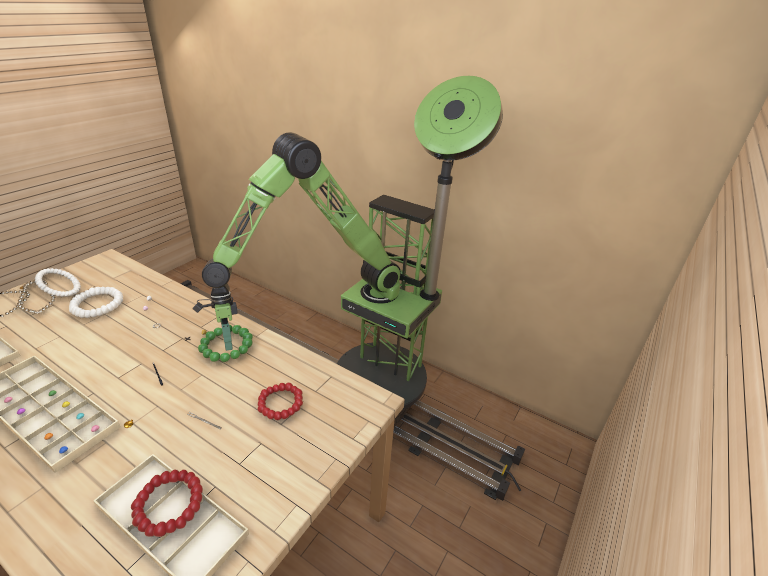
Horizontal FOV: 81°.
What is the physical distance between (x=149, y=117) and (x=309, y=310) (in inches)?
66.22

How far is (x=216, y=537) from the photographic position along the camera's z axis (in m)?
1.175

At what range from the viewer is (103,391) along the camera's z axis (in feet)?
5.144

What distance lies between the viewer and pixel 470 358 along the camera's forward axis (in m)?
2.644

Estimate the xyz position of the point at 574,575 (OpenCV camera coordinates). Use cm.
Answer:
(61.2, 92.4, 144.4)

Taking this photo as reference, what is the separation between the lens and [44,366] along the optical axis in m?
1.623

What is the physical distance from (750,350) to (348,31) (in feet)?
6.834

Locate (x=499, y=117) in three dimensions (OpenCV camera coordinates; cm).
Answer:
(40.0, -59.0, 155.5)

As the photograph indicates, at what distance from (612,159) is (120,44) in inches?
111.63

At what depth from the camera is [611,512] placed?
125.9 cm

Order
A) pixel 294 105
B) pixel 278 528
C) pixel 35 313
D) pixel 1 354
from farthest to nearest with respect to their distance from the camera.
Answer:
1. pixel 294 105
2. pixel 35 313
3. pixel 1 354
4. pixel 278 528

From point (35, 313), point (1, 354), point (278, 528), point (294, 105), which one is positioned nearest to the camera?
point (278, 528)

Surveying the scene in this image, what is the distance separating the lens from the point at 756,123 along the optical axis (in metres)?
1.430

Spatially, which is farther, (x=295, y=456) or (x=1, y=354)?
(x=1, y=354)

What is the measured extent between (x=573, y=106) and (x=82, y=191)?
2.838 metres

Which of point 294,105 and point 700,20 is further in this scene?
point 294,105

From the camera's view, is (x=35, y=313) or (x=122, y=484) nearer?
(x=122, y=484)

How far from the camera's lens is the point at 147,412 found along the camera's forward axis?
1503mm

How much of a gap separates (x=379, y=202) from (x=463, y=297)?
0.804 metres

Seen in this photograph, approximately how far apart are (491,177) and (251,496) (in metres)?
1.617

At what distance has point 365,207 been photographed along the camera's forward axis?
256.1 cm

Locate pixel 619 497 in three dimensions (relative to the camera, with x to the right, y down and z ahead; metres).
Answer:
(0.646, 0.575, 1.233)

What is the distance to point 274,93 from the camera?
8.356ft
